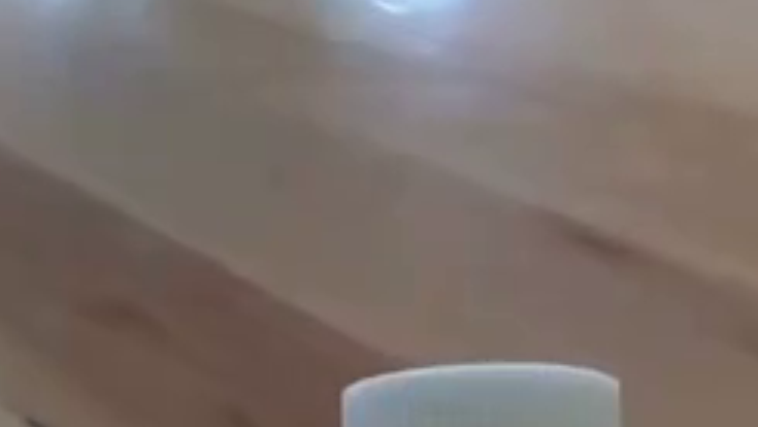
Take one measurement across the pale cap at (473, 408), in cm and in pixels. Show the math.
Real span: about 2.6 cm
Edge pixels: (345, 411), (620, 405)
Span in the image = sqrt((620 - 345)^2 + (411 - 405)^2) = 275 px
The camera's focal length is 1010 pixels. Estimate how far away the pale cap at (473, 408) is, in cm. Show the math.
Distance = focal length * real span / span in the image = 1010 * 2.6 / 275 = 9.5 cm
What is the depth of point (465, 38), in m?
0.232
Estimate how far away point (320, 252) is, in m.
0.184
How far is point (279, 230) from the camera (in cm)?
19.0
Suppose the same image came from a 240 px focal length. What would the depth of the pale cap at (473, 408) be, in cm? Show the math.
Distance = focal length * real span / span in the image = 240 * 2.6 / 275 = 2.3 cm
